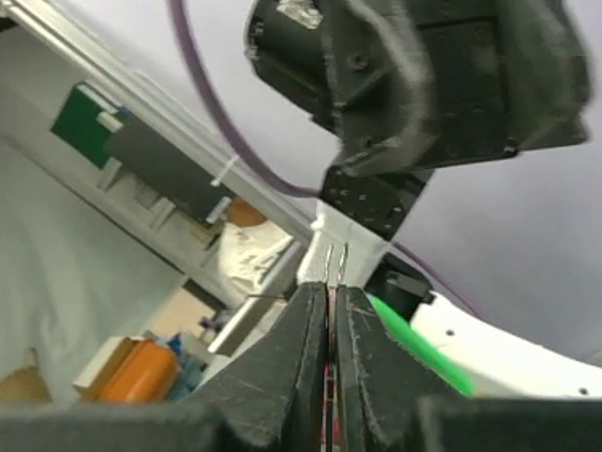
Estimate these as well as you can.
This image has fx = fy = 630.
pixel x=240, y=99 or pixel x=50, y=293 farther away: Pixel x=50, y=293.
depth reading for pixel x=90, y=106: 2.911m.
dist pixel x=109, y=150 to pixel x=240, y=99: 0.305m.
